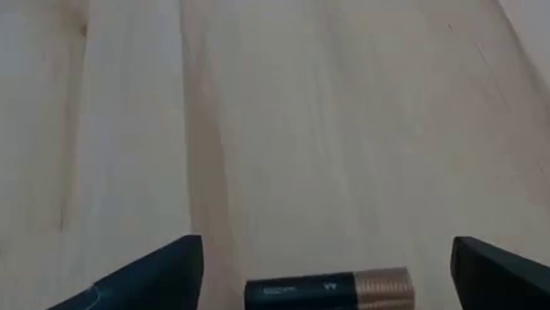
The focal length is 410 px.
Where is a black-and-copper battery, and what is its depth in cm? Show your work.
Pixel: (367, 295)
Edges: (244, 306), (413, 292)
Span in pixels = sqrt((413 - 244)**2 + (306 - 292)**2) = 170 px
Real span ~ 4.9 cm
Distance from the camera = focal length * real span / span in pixels = 410 * 4.9 / 170 = 11.8 cm
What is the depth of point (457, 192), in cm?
13.9
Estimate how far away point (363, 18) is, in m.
0.180
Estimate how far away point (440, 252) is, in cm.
13.1
